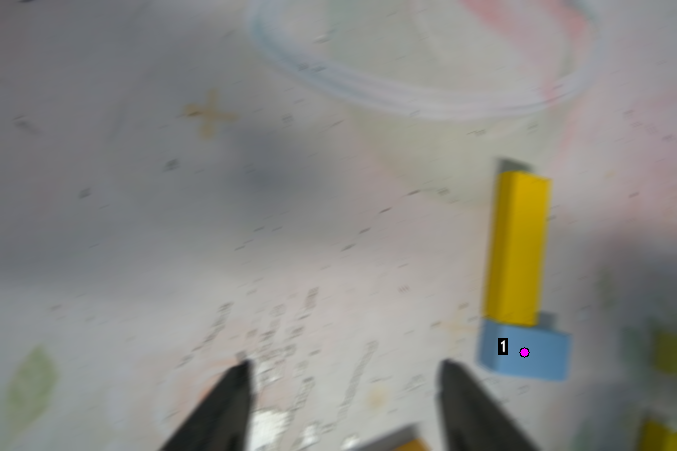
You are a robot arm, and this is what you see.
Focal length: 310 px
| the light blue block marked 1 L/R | Right. |
